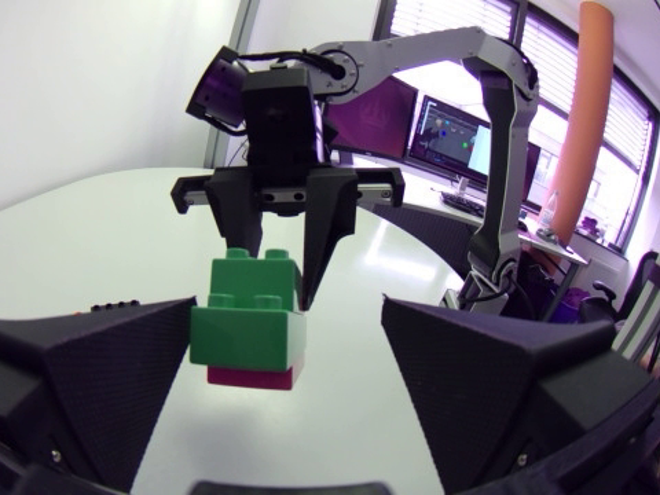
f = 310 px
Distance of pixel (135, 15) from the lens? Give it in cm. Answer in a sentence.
Seen from the camera, pixel (135, 15) lies at a depth of 54.4 cm.
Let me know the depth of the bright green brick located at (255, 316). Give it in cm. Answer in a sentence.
Relative to the camera, the bright green brick located at (255, 316) sits at a depth of 9.4 cm.
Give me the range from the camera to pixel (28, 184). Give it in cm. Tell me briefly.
The distance between the lens and pixel (28, 184) is 43.4 cm.
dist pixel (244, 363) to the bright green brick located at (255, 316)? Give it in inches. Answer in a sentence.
Pixel (244, 363) and the bright green brick located at (255, 316) sit about 0.6 in from each other.
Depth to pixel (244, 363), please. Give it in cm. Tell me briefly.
The camera is separated from pixel (244, 363) by 9.3 cm.
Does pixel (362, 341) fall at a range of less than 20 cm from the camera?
No.
